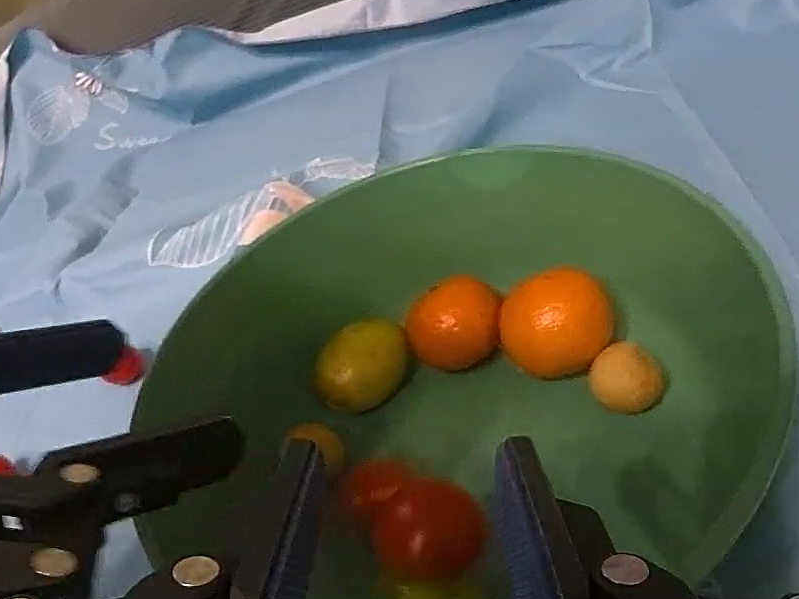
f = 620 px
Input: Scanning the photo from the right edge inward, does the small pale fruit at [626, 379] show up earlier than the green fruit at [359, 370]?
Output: yes
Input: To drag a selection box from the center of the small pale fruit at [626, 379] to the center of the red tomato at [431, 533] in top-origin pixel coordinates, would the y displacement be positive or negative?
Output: positive
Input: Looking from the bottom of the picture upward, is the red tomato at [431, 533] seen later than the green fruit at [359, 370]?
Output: no
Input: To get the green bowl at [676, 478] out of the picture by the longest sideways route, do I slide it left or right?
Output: left
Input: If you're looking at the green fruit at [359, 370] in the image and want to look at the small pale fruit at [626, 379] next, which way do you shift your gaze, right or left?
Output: right
